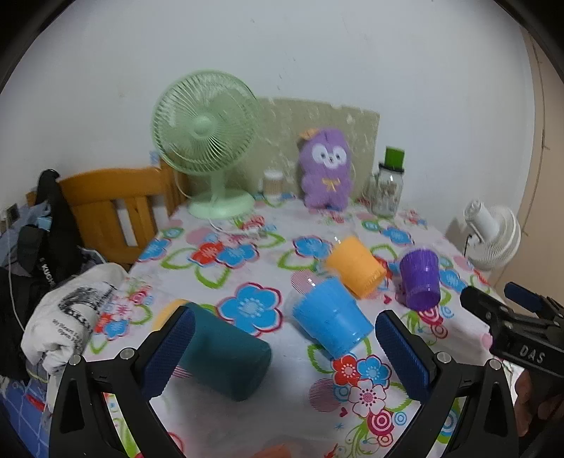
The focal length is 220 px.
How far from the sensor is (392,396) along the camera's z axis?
164 millimetres

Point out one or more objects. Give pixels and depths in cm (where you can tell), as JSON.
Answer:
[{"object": "purple cup", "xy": [421, 278], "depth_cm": 25.1}, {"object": "glass jar", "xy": [388, 190]}, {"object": "purple plush toy", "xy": [326, 169], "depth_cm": 51.4}, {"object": "wooden chair", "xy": [116, 204], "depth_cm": 58.3}, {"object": "orange cup", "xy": [356, 266], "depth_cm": 27.4}, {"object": "flowered tablecloth", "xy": [219, 416], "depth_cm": 14.8}]

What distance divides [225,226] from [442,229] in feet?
2.81

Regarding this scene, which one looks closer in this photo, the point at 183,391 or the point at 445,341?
the point at 183,391

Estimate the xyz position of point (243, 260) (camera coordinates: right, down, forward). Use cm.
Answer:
(-6.7, 2.4, 35.6)

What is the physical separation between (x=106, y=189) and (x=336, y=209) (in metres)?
0.74

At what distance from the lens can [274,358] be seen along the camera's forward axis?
0.688 ft

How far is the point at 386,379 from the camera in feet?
0.60

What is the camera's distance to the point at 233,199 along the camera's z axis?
0.53 meters

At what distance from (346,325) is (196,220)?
403 millimetres

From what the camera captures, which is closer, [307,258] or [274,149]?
[307,258]

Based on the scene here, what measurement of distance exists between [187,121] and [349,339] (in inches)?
16.41

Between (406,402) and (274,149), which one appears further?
(274,149)

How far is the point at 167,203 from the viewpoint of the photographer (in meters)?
0.58

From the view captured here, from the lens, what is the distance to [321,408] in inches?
6.34

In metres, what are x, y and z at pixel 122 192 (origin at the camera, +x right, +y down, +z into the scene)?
(-0.521, -0.171, 0.544)

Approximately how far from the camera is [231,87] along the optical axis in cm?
31.6

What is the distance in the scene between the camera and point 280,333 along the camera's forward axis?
0.24 meters
